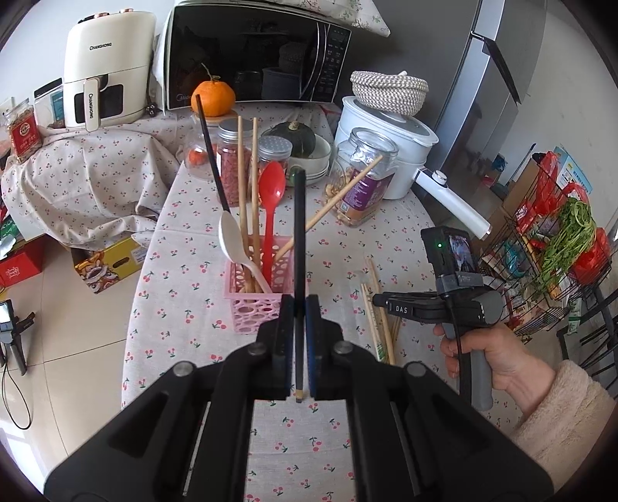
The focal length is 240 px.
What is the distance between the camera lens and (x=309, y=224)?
0.770ft

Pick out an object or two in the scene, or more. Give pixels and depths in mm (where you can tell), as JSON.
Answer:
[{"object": "black chopstick", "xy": [298, 231], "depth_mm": 126}, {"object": "squash", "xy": [296, 138]}, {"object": "pink utensil basket", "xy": [254, 308], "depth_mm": 221}, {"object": "microwave", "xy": [254, 53], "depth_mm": 396}, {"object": "long handle", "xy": [448, 193], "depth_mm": 420}, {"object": "white spoon", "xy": [236, 243], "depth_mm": 214}]

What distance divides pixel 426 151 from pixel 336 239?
27.7cm

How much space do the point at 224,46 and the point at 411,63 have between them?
0.519 metres

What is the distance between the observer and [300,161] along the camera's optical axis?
0.420 metres

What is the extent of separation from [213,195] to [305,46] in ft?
1.382

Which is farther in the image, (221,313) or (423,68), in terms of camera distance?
(423,68)

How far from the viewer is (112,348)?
17.09 inches

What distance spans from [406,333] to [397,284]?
9.0 cm

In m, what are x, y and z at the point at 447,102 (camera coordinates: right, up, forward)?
(0.402, 0.378, 0.466)

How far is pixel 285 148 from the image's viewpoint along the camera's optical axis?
0.352 meters

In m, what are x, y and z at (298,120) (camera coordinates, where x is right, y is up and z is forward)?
(-0.001, 0.362, 0.641)

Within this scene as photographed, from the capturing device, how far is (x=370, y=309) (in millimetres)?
321

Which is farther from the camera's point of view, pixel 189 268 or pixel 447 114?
pixel 447 114

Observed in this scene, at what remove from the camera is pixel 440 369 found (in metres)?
0.268

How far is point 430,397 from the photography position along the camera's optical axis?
0.048m

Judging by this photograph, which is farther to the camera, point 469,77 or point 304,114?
point 304,114

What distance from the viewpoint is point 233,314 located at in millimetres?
224
